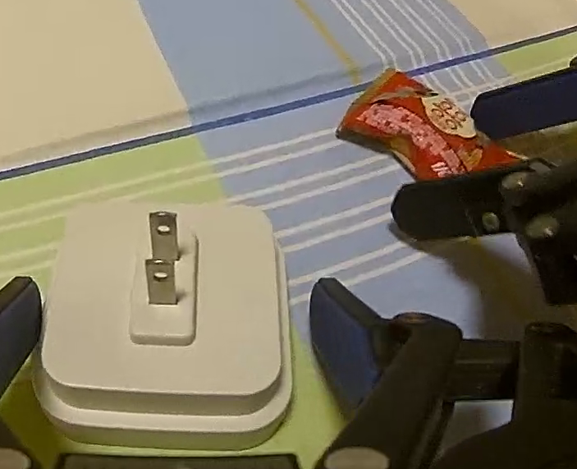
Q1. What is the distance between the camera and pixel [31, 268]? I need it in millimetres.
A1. 173 millimetres.

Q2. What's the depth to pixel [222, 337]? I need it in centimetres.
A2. 13.2 centimetres.

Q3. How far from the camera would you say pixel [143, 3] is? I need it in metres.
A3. 0.249 metres.

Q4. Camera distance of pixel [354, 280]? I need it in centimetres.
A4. 18.8 centimetres.

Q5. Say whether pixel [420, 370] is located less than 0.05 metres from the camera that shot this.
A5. Nope.

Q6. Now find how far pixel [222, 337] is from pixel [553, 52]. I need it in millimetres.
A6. 227 millimetres.

